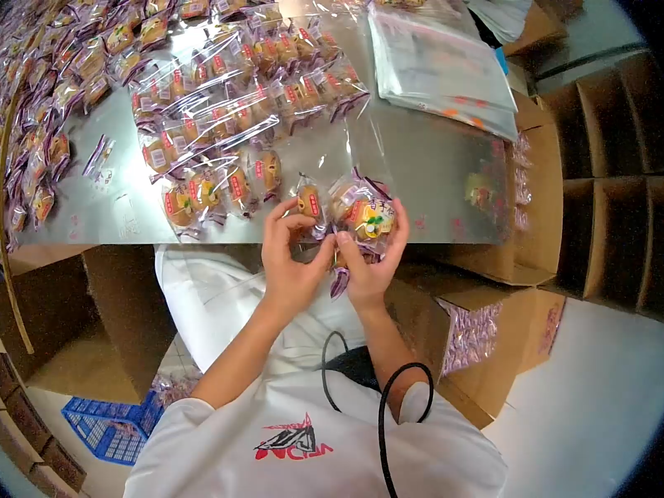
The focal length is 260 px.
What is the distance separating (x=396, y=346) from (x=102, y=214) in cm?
53.7

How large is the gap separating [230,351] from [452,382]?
2.789ft

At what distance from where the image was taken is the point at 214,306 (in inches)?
17.55

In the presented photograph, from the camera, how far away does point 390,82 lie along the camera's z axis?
37.4 cm

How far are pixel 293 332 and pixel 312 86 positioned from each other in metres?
0.438

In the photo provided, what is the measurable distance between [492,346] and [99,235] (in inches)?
46.76

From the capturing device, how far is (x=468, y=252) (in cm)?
70.3

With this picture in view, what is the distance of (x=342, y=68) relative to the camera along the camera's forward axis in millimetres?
319

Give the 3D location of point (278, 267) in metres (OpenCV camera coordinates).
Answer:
(-0.065, 0.022, 0.305)

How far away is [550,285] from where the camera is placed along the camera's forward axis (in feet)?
2.262

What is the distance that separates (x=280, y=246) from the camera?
305 mm

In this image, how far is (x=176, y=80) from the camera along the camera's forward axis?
25.6 cm

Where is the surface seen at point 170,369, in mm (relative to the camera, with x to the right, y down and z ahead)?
(-779, 599, 966)

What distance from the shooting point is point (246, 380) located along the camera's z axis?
1.019ft

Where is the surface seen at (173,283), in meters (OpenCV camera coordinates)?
(-0.309, 0.069, 0.427)

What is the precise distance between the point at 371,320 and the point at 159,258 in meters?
0.407

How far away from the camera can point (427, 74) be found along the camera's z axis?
0.389m
